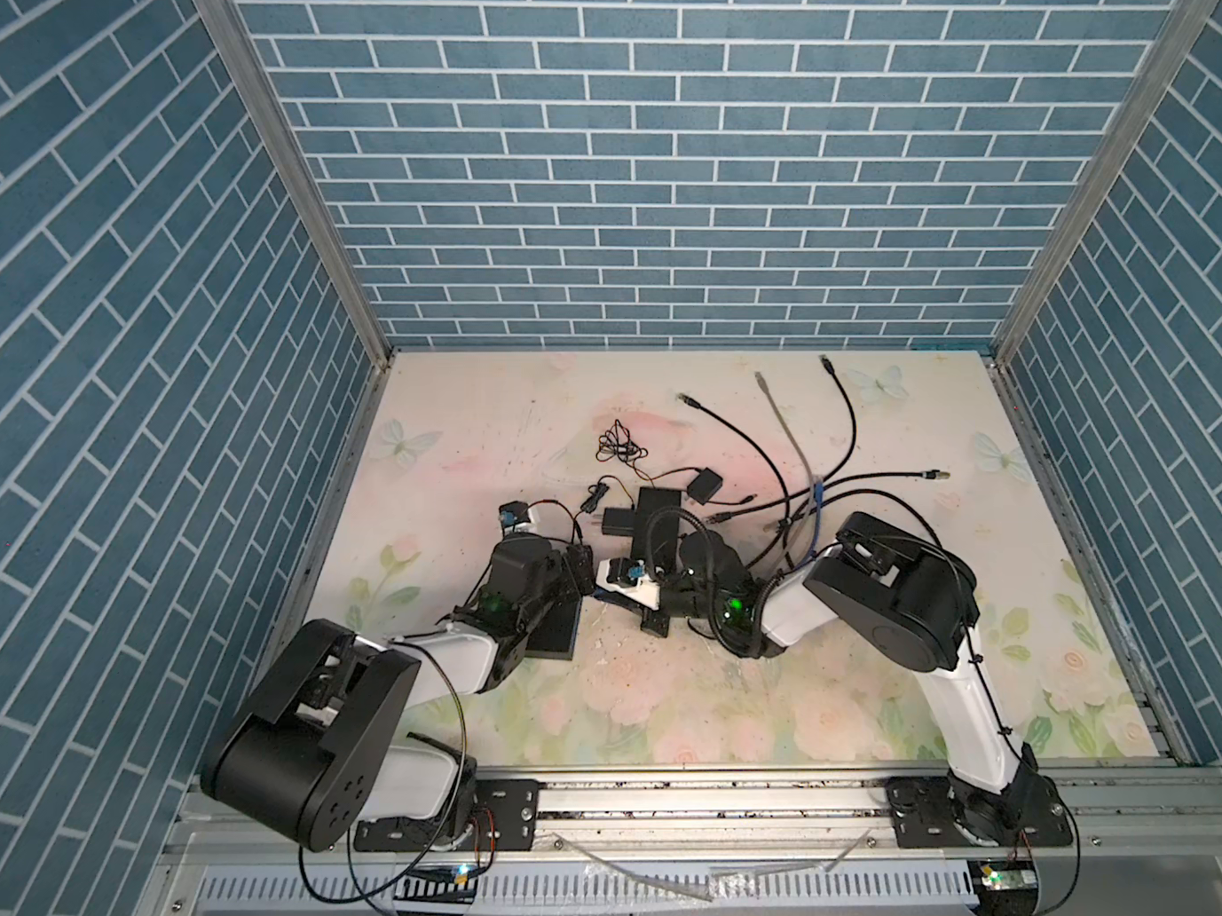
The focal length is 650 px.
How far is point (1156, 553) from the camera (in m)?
0.890
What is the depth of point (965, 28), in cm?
84.2
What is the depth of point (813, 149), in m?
0.970
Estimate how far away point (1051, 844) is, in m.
0.736
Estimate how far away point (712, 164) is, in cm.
98.8
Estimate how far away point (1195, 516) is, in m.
0.824
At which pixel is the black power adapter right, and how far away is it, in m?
(707, 482), 1.040 m
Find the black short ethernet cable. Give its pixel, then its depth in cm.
(686, 399), 116.1 cm
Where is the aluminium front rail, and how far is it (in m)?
(532, 817), 0.746 m
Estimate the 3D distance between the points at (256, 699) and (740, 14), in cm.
88.1
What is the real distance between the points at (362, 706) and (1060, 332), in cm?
114.9
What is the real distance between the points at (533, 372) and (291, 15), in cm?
62.2
